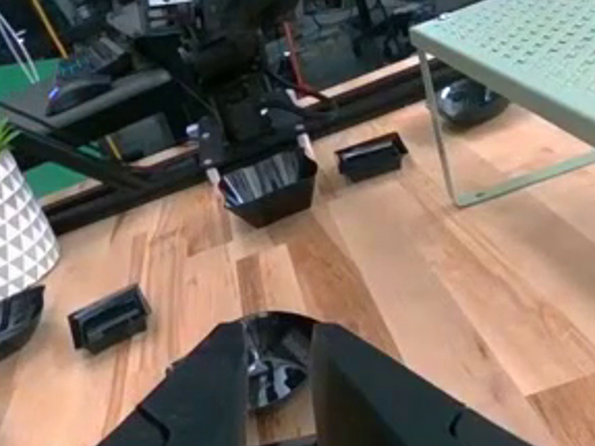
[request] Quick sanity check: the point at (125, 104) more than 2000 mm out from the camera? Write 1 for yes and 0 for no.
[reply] 0
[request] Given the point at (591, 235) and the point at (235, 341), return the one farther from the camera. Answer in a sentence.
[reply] Between the point at (235, 341) and the point at (591, 235), the one that lies farther from the camera is the point at (591, 235).
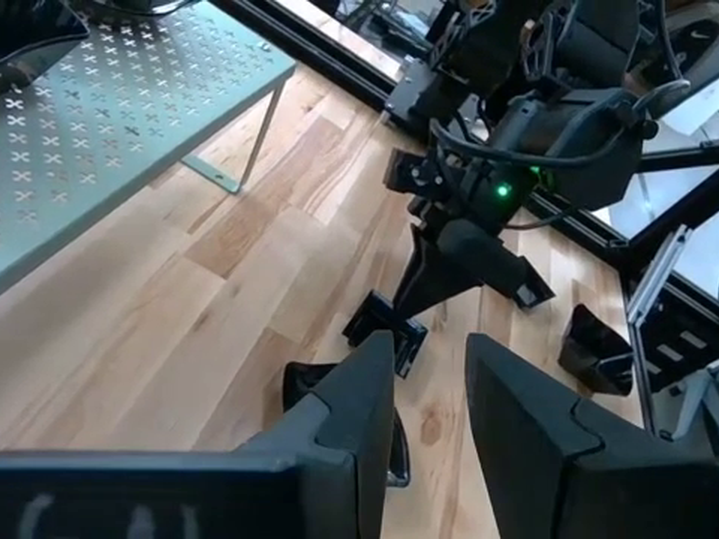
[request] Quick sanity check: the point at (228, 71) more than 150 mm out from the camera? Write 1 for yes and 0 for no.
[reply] 1
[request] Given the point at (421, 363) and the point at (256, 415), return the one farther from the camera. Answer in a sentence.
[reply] Between the point at (256, 415) and the point at (421, 363), the one that lies farther from the camera is the point at (421, 363).
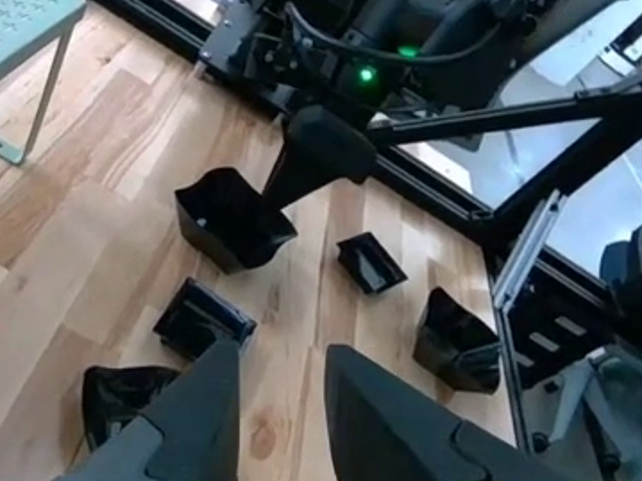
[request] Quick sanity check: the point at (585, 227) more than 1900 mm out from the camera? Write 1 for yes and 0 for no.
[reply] 1
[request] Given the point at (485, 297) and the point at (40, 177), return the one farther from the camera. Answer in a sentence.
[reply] Between the point at (40, 177) and the point at (485, 297), the one that lies farther from the camera is the point at (485, 297).
